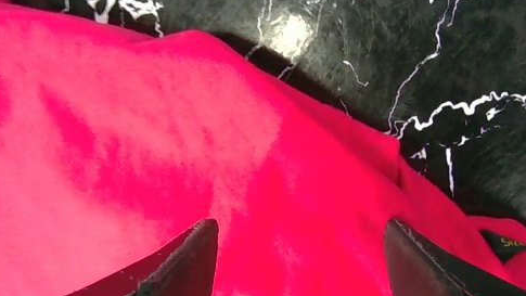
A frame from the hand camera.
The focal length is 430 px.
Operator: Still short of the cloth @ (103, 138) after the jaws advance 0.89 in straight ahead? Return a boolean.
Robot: true
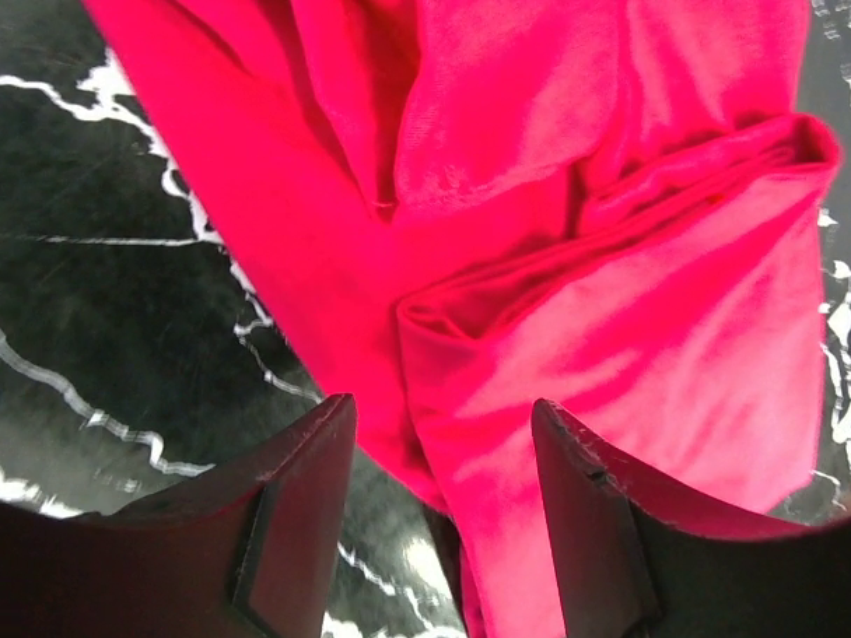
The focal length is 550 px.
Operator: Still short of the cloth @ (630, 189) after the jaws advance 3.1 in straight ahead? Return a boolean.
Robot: false
